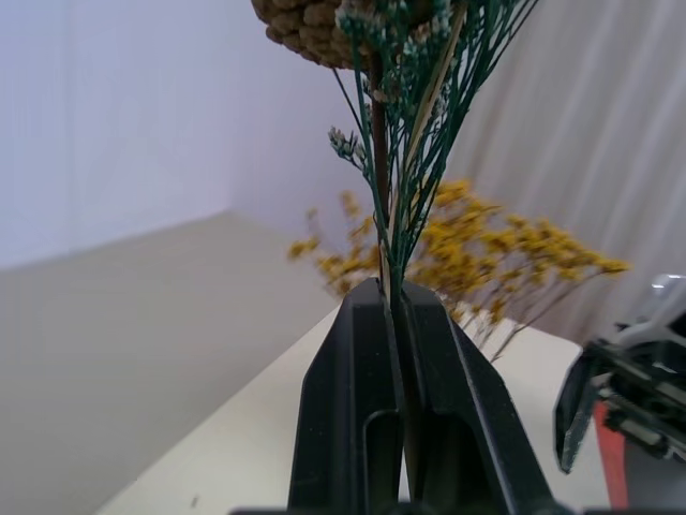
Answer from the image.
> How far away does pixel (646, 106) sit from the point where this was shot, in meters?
0.976 meters
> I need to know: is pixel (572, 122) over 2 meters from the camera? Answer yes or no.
No
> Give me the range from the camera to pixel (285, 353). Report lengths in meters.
0.545 meters
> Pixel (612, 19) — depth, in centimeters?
95.1 centimeters
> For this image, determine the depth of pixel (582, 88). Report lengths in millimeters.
1011 millimeters
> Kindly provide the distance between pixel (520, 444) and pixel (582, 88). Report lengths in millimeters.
1187 millimeters
